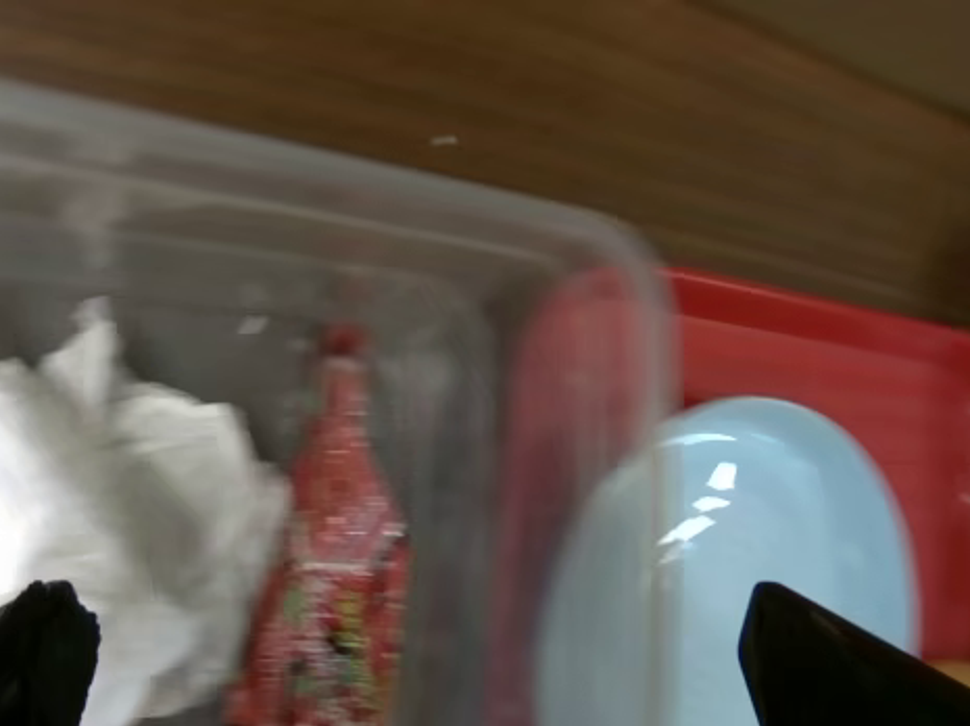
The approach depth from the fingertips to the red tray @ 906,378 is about 0.21 m.
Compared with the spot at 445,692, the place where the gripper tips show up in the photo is higher.
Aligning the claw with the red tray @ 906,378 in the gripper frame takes 0.23 m to the right and 0.07 m down.
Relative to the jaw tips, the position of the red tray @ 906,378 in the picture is higher.
